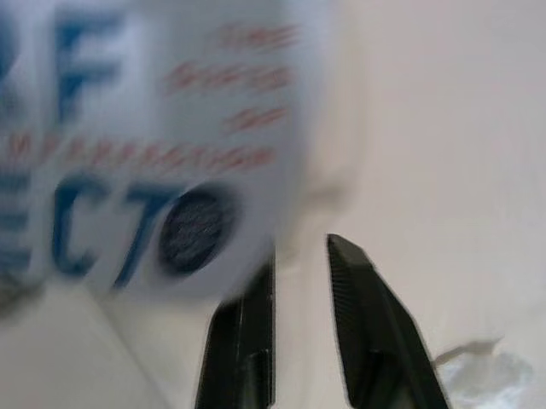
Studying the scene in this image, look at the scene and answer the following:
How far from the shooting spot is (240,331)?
2.63 inches

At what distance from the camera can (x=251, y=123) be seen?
7.8 cm

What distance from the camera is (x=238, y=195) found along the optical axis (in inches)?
3.02

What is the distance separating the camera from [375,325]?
70 millimetres

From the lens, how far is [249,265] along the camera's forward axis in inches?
2.87

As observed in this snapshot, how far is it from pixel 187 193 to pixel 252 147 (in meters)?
0.02

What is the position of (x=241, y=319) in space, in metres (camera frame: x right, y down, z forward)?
(-0.006, 0.024, 0.068)

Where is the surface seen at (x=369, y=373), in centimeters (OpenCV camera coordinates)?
(1.9, 3.5, 6.9)

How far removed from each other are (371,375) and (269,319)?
0.02 m

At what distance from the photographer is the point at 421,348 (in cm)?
7.0

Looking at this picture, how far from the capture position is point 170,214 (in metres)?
0.07

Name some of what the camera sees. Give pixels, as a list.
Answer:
- book (144,144)

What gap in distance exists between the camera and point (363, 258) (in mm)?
91
